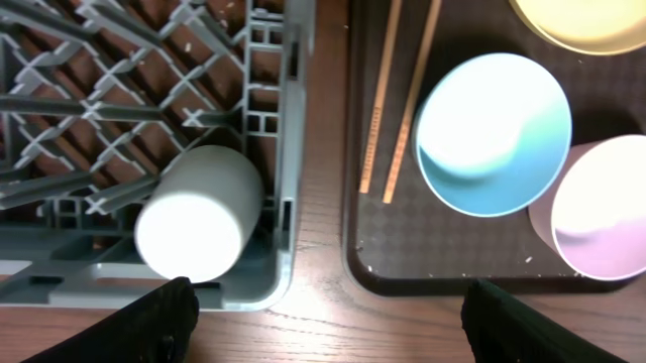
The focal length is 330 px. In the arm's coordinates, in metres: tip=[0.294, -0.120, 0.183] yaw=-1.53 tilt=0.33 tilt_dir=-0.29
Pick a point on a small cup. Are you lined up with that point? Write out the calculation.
Small cup: pixel (200, 213)
Going straight down, the gripper lands at: (300, 188)
Offset right in the image ≈ -0.057 m
Offset up in the image ≈ 0.004 m
Image right, in the arm's axes = (cos(yaw), sin(yaw)) = (cos(-1.53), sin(-1.53)) = (0.041, -0.999)
Image up, in the arm's axes = (-sin(yaw), cos(yaw)) = (0.999, 0.041)
Move = offset right · image right + offset up · image up = -0.057 · (0.041, -0.999) + 0.004 · (0.999, 0.041) = (0.002, 0.057) m
Goal = tip + move = (0.294, -0.120) + (0.002, 0.057) = (0.296, -0.063) m
Length of the move = √(0.002² + 0.057²) = 0.057 m
Lined up (within 0.02 m)? 0.057 ≥ 0.02, so no
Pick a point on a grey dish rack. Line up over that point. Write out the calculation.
Grey dish rack: pixel (73, 266)
Going straight down, the gripper lands at: (300, 188)
Offset right in the image ≈ -0.150 m
Offset up in the image ≈ -0.041 m
Image right, in the arm's axes = (cos(yaw), sin(yaw)) = (cos(-1.53), sin(-1.53)) = (0.041, -0.999)
Image up, in the arm's axes = (-sin(yaw), cos(yaw)) = (0.999, 0.041)
Move = offset right · image right + offset up · image up = -0.150 · (0.041, -0.999) + (-0.041) · (0.999, 0.041) = (-0.047, 0.148) m
Goal = tip + move = (0.294, -0.120) + (-0.047, 0.148) = (0.247, 0.028) m
Length of the move = √((-0.047)² + 0.148²) = 0.155 m
Lined up before moving (within 0.02 m)? 0.155 ≥ 0.02, so no
